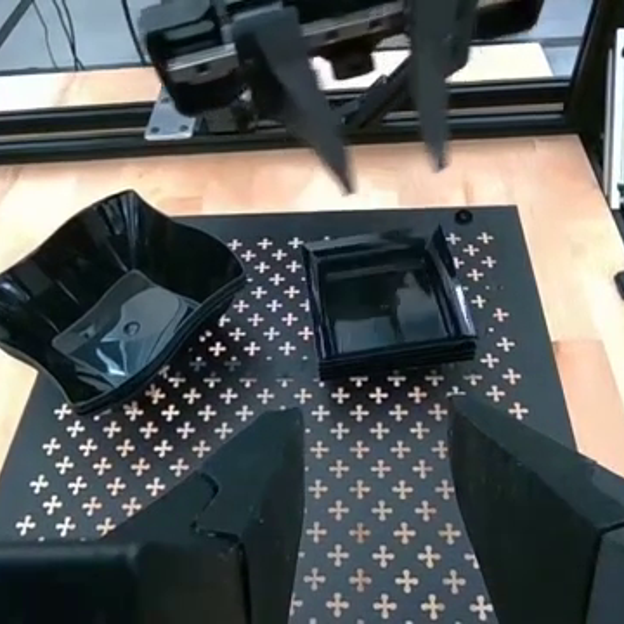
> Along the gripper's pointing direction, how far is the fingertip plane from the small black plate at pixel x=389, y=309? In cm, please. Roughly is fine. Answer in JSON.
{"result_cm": 12}
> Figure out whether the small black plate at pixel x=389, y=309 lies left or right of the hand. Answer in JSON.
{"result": "right"}
